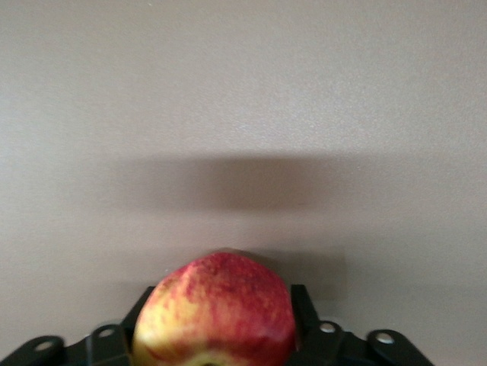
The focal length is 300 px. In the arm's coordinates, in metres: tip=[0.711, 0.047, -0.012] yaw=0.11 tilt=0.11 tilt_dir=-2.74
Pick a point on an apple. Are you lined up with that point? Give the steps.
Apple: pixel (218, 313)
Where the gripper would land: (227, 298)
Offset right in the image ≈ 0.006 m (measured in the arm's xy plane; from this camera angle, the point appears left of the landing spot)
Offset up in the image ≈ 0.020 m (measured in the arm's xy plane; from this camera angle, the point appears below the landing spot)
Image right, in the arm's axes = (cos(yaw), sin(yaw)) = (cos(0.11), sin(0.11)) = (0.994, 0.110)
Image up, in the arm's axes = (-sin(yaw), cos(yaw)) = (-0.110, 0.994)
Move = offset right * image right + offset up * image up = 0.006 * (0.994, 0.110) + 0.020 * (-0.110, 0.994) = (0.004, 0.021) m
New position = tip + move = (0.711, 0.047) + (0.004, 0.021) = (0.715, 0.068) m
Distance to move = sqrt(0.004^2 + 0.021^2) = 0.021 m
Lined up (within 0.02 m)? 0.021 >= 0.02, so no
